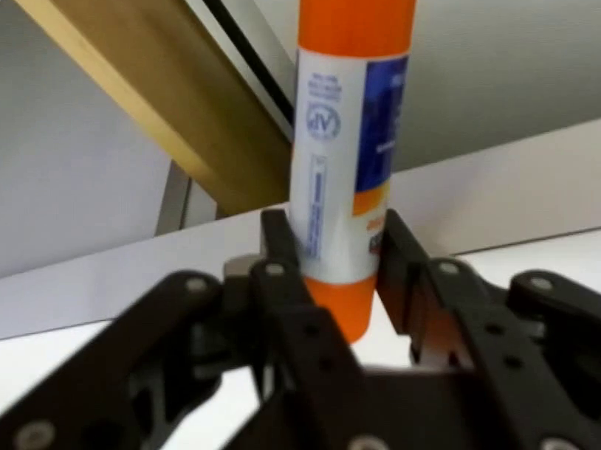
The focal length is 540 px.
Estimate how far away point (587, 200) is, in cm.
15.4
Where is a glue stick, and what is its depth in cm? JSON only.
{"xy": [357, 2], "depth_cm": 11.3}
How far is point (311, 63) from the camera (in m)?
0.124
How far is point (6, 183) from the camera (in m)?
0.430
